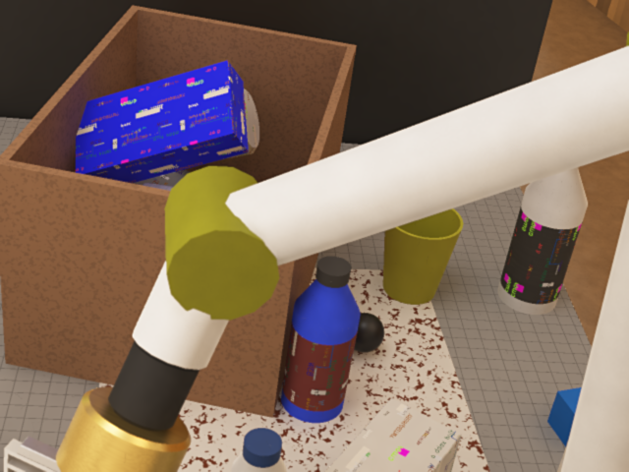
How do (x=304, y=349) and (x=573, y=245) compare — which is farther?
(x=573, y=245)

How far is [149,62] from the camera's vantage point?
1192 mm

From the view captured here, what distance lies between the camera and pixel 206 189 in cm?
57.4

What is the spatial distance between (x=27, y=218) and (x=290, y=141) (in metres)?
0.417

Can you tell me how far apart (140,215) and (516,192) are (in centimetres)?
66.3

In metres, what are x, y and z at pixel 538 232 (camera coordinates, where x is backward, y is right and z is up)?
(-1.090, 0.238, 0.004)

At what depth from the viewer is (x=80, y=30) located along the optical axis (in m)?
1.315

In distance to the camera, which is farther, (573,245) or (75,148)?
(573,245)

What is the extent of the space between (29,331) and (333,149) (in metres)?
0.370

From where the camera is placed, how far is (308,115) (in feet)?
3.927

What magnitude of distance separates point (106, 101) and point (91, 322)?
0.237 m

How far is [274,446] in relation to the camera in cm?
78.5

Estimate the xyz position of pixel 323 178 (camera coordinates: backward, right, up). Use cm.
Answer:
(-53.2, 0.5, 3.0)

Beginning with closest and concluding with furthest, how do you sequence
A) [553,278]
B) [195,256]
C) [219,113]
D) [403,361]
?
[195,256] < [219,113] < [403,361] < [553,278]

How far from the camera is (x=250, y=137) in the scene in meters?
1.135

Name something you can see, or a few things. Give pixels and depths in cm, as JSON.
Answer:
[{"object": "bottle", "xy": [543, 243], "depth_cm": 109.4}, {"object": "box", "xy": [164, 126], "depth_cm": 99.3}]

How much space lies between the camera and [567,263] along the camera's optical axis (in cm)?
112.1

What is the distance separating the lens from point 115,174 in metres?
1.009
